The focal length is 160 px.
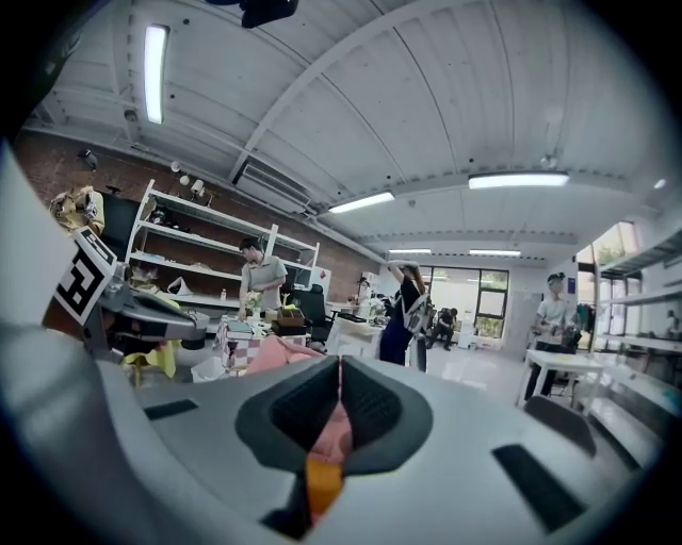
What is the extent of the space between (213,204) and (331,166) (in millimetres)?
2098

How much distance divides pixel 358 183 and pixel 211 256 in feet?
8.950

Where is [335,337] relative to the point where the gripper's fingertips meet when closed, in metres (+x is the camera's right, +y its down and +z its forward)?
(-0.083, 0.694, 1.751)

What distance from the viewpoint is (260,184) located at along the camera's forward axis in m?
2.227

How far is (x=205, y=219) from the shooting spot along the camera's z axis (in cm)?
209.4

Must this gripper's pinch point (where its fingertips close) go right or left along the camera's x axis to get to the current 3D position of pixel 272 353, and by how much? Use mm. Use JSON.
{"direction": "left", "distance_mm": 264}

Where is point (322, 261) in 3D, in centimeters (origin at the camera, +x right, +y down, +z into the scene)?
(-52.1, -36.8, 410.3)

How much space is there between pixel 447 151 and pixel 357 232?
326.1cm

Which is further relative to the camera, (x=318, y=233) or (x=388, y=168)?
(x=318, y=233)

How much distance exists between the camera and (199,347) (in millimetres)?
1559

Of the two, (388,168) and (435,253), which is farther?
(435,253)

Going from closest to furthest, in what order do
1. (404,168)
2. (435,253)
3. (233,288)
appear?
(404,168), (233,288), (435,253)

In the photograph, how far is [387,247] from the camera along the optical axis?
15.798 feet

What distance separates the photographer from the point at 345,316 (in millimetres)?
1906

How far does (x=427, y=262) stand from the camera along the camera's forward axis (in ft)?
15.656

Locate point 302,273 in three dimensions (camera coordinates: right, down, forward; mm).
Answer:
(-863, -56, 3371)

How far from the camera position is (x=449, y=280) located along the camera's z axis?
440.9cm

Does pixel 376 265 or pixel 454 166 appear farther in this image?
pixel 376 265

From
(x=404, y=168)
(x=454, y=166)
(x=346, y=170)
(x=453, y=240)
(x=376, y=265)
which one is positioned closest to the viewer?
(x=454, y=166)

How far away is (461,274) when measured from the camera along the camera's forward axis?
417.5 cm

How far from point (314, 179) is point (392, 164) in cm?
128.9

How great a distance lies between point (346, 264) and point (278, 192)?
2.868m

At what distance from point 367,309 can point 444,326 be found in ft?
10.694

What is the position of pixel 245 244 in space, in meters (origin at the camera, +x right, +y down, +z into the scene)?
(-0.974, -0.316, 1.463)

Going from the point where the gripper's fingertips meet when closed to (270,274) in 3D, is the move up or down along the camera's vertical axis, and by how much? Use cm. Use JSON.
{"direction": "up", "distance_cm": 7.0}

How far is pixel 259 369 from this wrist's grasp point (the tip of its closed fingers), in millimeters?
556

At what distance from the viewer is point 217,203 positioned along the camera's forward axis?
2.257 m
